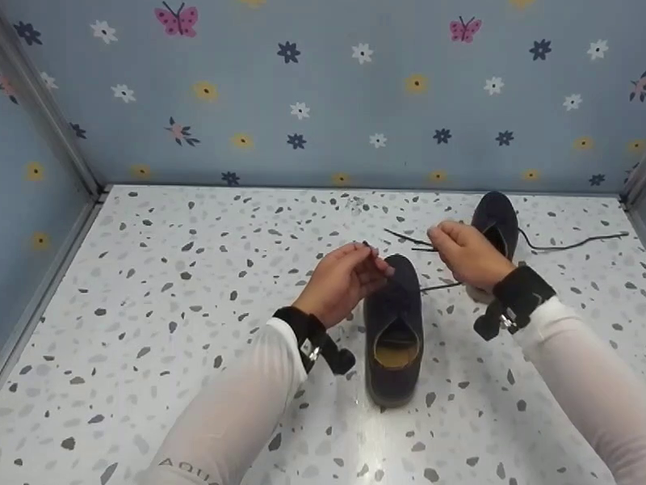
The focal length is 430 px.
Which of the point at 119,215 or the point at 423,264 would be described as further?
the point at 119,215

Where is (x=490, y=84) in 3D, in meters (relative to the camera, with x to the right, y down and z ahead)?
(0.309, -0.293, 0.742)

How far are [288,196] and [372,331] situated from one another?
388mm

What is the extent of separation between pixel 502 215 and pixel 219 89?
568 millimetres

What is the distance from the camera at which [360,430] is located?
615 mm

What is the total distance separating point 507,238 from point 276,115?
493 millimetres

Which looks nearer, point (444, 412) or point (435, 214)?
point (444, 412)

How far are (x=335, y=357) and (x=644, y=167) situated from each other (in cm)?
81.6

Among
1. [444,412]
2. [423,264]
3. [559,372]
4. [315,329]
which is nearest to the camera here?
[559,372]

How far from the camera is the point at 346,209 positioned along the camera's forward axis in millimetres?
891

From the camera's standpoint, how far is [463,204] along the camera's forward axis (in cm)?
88.3

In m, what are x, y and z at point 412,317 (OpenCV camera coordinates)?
(0.135, 0.113, 0.633)

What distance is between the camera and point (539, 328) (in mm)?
457

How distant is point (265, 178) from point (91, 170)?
0.345 meters

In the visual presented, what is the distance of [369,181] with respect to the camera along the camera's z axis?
0.936m

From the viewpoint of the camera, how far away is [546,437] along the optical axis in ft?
1.913

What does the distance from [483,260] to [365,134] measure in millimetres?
426

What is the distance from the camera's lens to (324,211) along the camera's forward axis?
35.07 inches

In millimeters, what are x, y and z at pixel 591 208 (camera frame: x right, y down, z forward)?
(594, -76, 864)

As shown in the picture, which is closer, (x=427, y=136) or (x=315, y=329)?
(x=315, y=329)

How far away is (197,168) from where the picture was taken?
952 millimetres

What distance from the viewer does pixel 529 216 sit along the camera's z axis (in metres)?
0.855

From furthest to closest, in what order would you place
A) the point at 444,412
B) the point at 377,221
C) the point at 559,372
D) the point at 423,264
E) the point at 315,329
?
1. the point at 377,221
2. the point at 423,264
3. the point at 444,412
4. the point at 315,329
5. the point at 559,372
